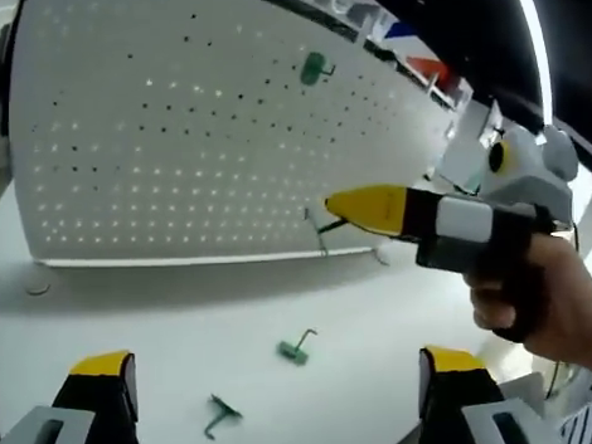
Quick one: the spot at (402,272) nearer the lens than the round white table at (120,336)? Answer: No
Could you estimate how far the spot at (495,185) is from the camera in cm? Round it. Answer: 16 cm
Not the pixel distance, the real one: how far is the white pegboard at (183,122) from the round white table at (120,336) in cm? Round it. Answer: 26 cm
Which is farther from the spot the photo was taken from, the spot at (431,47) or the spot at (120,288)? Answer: The spot at (431,47)
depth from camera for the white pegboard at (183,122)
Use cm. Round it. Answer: 26 cm
